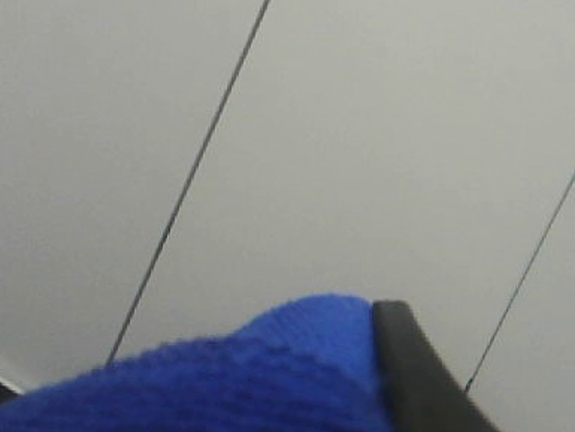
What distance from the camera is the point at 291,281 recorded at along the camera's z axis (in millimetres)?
671

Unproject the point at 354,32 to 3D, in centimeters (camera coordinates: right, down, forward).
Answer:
(5.5, -15.2, 60.6)

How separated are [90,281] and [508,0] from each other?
0.452 metres

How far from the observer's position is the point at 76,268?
72.7cm

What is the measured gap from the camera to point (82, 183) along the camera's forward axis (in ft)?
2.311

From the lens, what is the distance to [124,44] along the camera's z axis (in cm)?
66.0

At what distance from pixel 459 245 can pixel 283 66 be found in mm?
213

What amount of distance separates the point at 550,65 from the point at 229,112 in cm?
27.2

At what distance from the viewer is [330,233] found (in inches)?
25.67

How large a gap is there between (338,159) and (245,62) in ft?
0.375

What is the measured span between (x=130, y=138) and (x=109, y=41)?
0.283 ft

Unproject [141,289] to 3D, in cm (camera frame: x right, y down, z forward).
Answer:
(-13.3, 6.6, 71.0)

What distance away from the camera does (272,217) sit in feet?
2.172

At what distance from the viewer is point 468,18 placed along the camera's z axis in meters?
0.580

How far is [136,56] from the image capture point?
2.167 feet

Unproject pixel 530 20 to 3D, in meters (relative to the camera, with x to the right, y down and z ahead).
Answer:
(0.192, -0.155, 0.569)

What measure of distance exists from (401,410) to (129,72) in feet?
2.027

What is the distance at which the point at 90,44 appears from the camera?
668 millimetres
